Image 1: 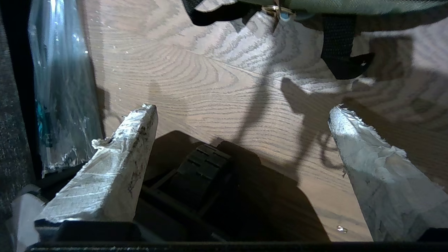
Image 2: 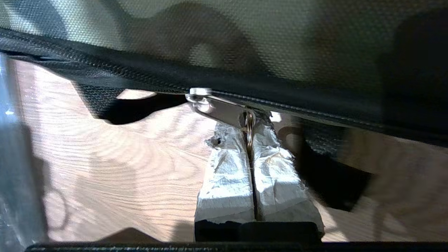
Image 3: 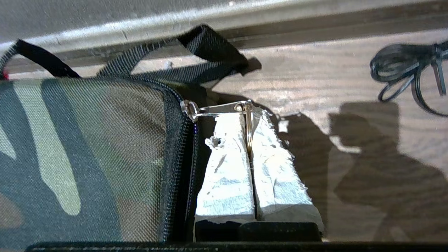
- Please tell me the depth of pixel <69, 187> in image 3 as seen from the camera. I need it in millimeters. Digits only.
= 127
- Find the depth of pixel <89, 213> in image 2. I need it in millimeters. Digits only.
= 394
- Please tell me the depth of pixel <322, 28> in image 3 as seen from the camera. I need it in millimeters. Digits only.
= 229
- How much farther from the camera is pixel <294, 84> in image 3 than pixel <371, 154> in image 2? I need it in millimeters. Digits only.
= 50
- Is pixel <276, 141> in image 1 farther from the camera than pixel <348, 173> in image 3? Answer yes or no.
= yes
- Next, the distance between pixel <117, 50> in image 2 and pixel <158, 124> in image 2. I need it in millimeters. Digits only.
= 222
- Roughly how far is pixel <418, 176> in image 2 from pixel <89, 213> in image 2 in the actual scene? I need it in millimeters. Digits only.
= 462
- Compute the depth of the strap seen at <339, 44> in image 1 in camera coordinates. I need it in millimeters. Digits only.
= 190
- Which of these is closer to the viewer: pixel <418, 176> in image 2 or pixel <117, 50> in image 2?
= pixel <117, 50> in image 2
